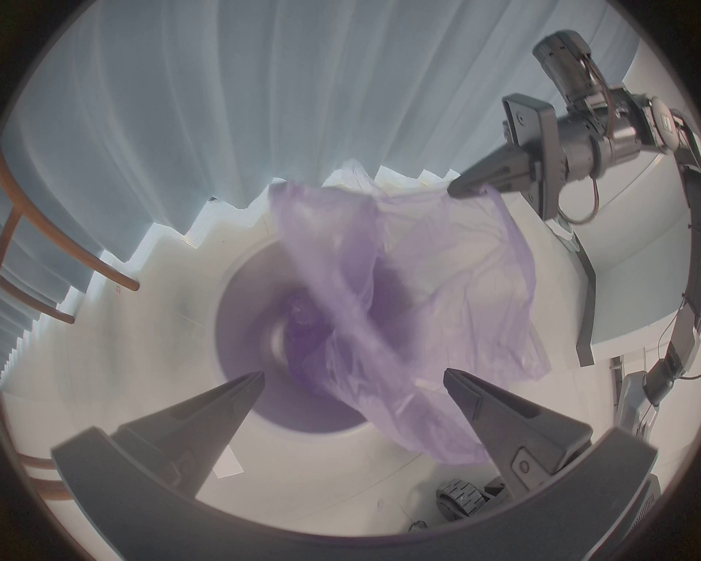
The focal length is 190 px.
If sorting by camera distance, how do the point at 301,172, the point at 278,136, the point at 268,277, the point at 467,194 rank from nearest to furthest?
the point at 467,194, the point at 268,277, the point at 278,136, the point at 301,172

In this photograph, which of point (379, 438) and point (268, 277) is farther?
point (379, 438)

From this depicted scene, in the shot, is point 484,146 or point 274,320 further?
point 484,146

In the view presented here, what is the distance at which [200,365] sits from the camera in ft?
1.04

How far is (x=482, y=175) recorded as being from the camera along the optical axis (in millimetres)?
120

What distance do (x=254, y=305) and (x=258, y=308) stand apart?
1.3 cm

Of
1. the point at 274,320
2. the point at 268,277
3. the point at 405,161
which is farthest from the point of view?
the point at 405,161

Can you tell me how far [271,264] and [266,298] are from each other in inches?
2.41

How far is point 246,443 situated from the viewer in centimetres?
27.8

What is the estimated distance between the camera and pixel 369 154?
0.52 m

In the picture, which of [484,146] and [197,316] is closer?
[197,316]

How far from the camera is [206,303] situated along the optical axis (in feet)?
1.22

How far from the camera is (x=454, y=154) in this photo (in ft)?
2.05

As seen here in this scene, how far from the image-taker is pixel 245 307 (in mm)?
213

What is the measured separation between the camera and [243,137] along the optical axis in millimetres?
296

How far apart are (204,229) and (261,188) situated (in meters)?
0.20

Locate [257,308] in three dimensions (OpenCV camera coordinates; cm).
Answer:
(-12.8, 3.8, 24.3)

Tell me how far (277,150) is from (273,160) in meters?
0.03

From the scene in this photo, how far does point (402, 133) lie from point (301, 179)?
1.224 ft

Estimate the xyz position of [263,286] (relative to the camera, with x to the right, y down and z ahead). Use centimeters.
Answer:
(-11.7, 0.7, 23.9)

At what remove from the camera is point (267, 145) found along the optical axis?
39.1cm

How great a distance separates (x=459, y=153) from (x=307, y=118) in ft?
2.07

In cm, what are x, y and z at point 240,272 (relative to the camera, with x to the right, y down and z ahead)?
(-12.0, -0.9, 18.7)
